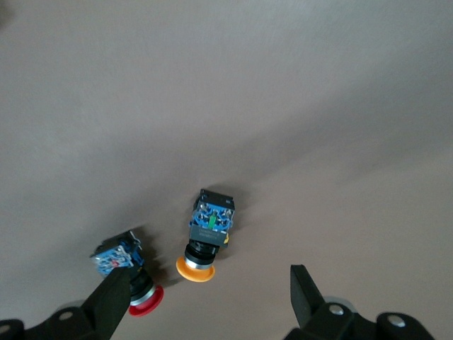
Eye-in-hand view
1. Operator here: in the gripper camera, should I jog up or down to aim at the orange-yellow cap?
down
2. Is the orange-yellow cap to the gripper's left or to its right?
left
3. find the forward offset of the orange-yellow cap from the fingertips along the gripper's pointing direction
3.3 in
